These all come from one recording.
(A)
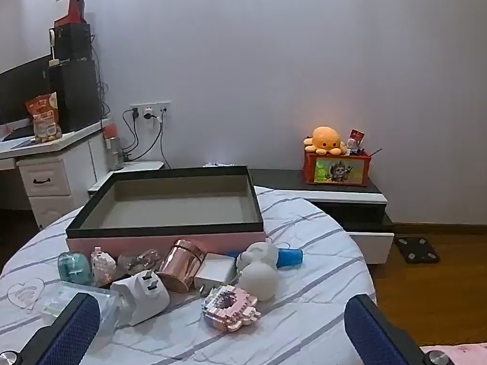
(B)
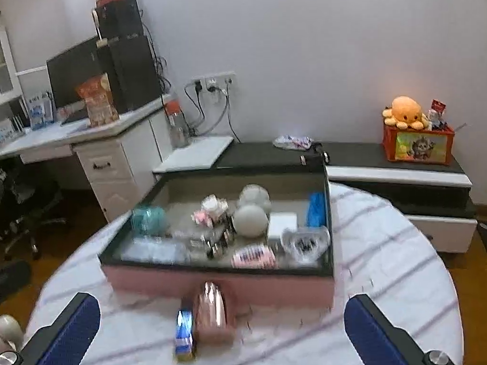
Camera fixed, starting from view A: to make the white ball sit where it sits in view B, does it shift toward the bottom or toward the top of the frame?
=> toward the top
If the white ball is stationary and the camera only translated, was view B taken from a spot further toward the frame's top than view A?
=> no
